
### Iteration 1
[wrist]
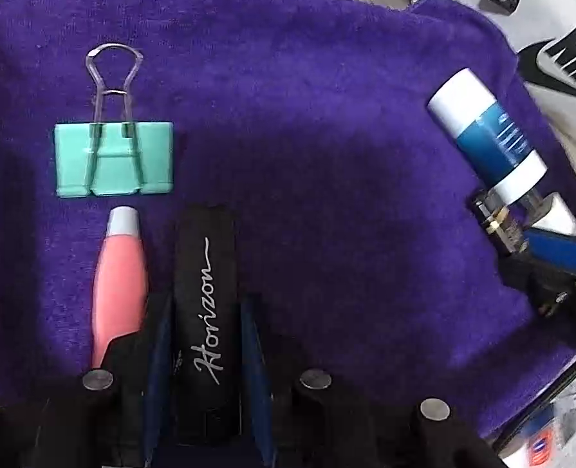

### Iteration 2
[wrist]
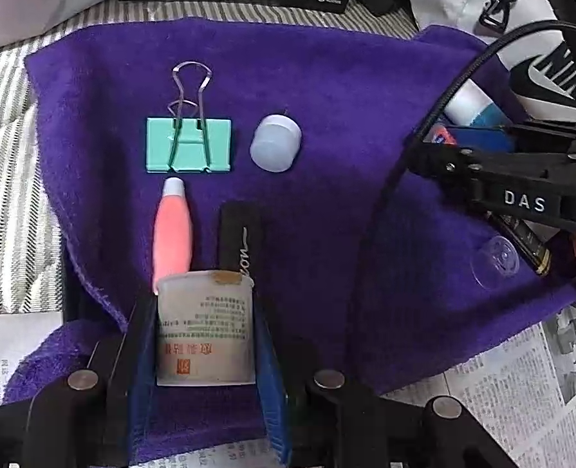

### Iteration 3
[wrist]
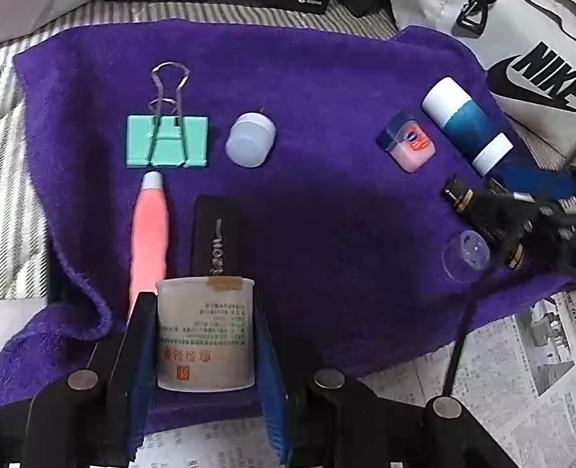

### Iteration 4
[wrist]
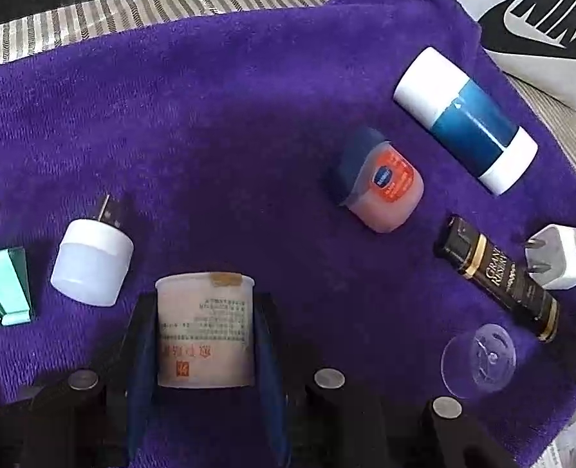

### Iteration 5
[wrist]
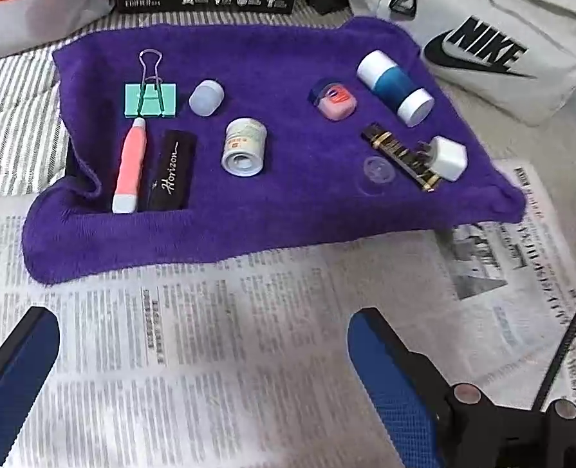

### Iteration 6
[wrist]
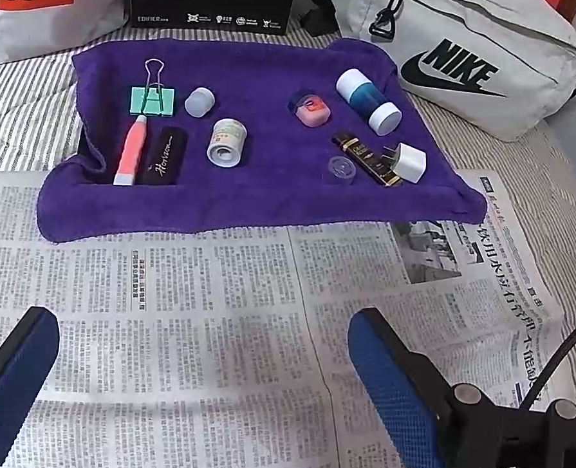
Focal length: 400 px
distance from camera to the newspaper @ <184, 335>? Approx. 0.251 m
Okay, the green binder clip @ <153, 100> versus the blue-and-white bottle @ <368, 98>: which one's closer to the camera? The green binder clip
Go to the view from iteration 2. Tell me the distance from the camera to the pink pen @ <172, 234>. Approx. 0.162 m
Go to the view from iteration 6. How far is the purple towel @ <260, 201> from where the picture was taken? Approx. 0.292 m
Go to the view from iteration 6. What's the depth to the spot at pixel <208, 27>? Approx. 0.462 m
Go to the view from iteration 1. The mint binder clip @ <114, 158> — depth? Approx. 0.126 m
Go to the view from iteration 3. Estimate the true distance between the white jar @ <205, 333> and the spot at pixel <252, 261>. Approx. 0.092 m
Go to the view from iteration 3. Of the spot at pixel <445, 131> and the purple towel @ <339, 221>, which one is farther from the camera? The spot at pixel <445, 131>
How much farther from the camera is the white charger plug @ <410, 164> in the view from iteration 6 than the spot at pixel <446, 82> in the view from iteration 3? 0.088 m
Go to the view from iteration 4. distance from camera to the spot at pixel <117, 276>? Approx. 0.113 m
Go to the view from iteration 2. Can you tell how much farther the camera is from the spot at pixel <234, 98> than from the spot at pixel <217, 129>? Approx. 0.039 m
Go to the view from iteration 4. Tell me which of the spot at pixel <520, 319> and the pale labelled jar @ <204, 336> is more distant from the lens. The spot at pixel <520, 319>
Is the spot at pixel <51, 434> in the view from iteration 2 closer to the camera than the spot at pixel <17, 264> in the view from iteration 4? Yes
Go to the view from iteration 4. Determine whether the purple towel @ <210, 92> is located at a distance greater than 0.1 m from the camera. Yes
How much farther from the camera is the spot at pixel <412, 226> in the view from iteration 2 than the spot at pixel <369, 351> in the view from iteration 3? 0.029 m
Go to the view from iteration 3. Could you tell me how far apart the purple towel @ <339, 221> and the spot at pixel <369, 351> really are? Approx. 0.073 m
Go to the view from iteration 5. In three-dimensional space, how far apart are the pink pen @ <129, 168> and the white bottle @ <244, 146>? Approx. 0.081 m
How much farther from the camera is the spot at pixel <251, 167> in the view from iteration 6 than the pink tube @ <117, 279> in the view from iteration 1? 0.230 m
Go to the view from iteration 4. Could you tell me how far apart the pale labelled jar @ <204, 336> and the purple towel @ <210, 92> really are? Approx. 0.110 m
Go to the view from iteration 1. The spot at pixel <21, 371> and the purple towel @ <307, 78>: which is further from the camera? The purple towel @ <307, 78>
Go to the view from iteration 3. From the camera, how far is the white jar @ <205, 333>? Approx. 0.099 m
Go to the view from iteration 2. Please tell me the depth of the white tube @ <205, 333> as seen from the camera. Approx. 0.100 m
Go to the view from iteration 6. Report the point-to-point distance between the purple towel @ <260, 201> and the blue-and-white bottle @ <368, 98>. Approx. 0.189 m
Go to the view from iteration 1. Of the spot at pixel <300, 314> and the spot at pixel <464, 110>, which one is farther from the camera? The spot at pixel <464, 110>
